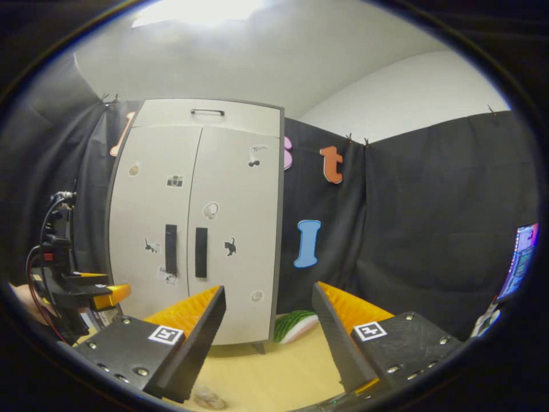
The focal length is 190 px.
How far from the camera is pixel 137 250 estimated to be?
1.253 ft

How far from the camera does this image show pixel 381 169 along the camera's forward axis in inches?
43.50

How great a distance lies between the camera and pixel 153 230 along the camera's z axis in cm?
40.9

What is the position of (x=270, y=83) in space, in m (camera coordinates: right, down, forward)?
(-0.024, -1.682, 1.762)

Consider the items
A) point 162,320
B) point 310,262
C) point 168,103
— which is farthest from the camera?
point 310,262

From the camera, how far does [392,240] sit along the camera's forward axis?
3.126 ft

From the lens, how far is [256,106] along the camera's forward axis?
0.576m

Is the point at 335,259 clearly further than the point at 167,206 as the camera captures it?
Yes

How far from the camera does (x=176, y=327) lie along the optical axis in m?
0.075

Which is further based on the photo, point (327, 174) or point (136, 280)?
point (327, 174)

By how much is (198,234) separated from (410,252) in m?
1.099

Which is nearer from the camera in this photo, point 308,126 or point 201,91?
point 308,126

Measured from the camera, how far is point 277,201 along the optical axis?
55.3cm

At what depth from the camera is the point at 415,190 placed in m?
0.866

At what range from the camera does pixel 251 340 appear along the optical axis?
0.468 meters

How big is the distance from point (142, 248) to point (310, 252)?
85.3 centimetres

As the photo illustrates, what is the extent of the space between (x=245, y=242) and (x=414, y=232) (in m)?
0.965

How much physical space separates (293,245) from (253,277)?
1.635 ft

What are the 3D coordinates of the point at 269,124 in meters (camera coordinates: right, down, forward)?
(-0.014, -0.324, 0.583)

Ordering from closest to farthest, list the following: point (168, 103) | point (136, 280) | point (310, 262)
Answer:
point (136, 280) < point (168, 103) < point (310, 262)

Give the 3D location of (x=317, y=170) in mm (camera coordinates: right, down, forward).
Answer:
(260, -240, 1061)

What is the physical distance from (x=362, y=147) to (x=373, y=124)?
39.4cm

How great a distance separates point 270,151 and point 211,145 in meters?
0.187
